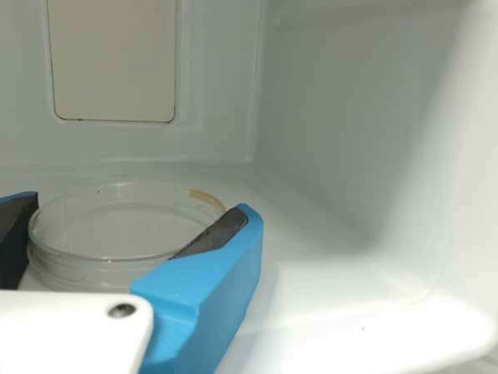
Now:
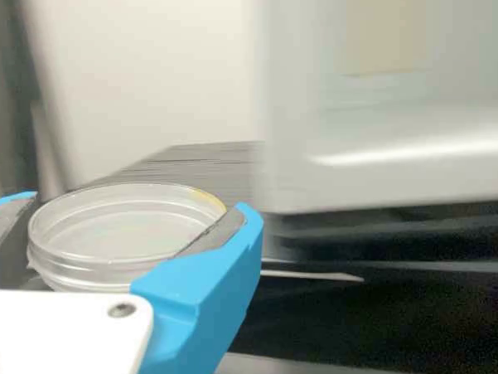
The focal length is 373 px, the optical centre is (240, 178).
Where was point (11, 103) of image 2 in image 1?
out of view
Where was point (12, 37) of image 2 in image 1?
out of view
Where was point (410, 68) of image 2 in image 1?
[145, 87]
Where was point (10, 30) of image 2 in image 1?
out of view
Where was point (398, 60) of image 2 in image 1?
[126, 73]
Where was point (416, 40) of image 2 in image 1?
[150, 48]
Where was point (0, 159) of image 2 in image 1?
out of view
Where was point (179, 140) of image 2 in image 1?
out of view
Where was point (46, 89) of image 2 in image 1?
out of view
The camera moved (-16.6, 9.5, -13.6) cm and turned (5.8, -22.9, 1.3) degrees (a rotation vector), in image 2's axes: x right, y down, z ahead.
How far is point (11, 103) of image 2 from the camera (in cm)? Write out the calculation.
Match in image 1: out of view, so can't triangulate
Estimated depth ~ 114.9 cm
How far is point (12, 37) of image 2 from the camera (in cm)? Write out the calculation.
Match in image 1: out of view, so can't triangulate
Estimated depth ~ 107.1 cm
